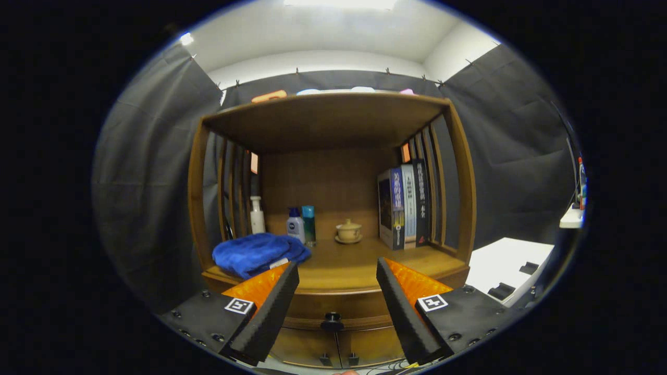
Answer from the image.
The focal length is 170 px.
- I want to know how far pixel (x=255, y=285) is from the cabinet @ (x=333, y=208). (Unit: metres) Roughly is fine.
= 0.52
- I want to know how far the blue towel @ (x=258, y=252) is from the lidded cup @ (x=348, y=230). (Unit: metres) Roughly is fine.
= 0.29
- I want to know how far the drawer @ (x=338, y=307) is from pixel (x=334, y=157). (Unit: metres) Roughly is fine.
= 0.54
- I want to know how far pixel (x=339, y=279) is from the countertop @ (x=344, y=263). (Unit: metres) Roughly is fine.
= 0.08
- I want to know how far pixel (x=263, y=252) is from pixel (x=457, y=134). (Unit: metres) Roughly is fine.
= 0.48
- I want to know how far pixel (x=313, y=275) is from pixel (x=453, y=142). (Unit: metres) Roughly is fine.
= 0.44
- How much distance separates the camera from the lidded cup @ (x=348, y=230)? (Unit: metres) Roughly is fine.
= 0.51
